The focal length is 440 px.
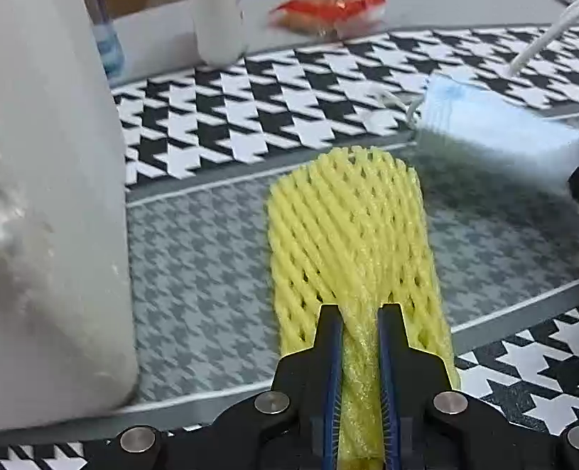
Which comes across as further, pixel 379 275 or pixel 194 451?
pixel 379 275

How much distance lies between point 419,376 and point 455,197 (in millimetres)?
136

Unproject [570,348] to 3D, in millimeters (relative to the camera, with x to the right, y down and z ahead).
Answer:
(109, 48, 144)

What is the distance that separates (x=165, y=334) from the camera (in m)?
0.173

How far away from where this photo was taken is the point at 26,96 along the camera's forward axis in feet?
0.348

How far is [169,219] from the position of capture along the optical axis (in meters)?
0.214

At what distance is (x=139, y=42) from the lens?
360 mm

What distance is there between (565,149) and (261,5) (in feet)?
1.061

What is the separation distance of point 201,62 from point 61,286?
0.249 m

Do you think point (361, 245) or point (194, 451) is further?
point (361, 245)

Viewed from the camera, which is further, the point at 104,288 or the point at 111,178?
the point at 111,178

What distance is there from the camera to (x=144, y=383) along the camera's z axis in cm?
16.0

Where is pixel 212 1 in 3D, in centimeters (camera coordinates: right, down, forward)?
(-5.5, -15.0, 25.6)

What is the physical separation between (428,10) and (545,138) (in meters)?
0.243

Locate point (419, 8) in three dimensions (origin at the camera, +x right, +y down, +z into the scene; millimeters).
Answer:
(115, -209, 352)

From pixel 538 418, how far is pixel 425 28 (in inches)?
12.19

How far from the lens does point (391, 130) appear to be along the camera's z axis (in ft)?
0.787

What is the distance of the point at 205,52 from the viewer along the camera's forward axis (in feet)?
0.940

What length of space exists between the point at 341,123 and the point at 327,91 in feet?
0.118

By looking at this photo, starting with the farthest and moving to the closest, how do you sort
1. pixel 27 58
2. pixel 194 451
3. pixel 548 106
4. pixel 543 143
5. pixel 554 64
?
pixel 554 64, pixel 548 106, pixel 543 143, pixel 27 58, pixel 194 451

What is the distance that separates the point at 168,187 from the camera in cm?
22.8

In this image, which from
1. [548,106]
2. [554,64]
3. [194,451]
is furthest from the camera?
[554,64]

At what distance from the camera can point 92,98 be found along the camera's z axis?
173mm
